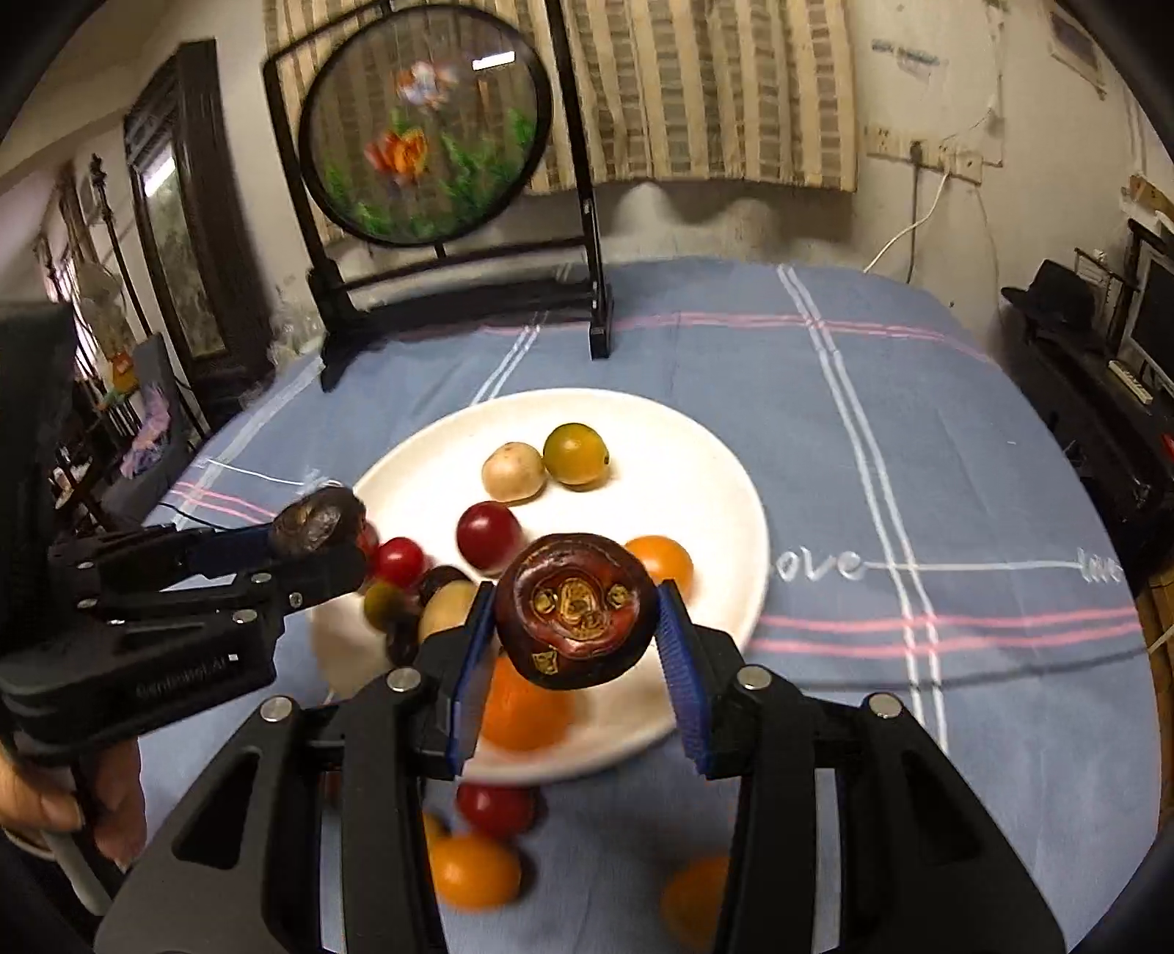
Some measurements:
The width across the dark red-brown fruit at [577, 610] works out to 0.04 metres.
Checking the white plate against the black stand at [352, 329], the one with less depth is the white plate.
The dark red-brown fruit at [577, 610] sits 0.10 metres from the camera.
From the white plate at [679, 481] to the black stand at [352, 329] it is 0.48 metres.
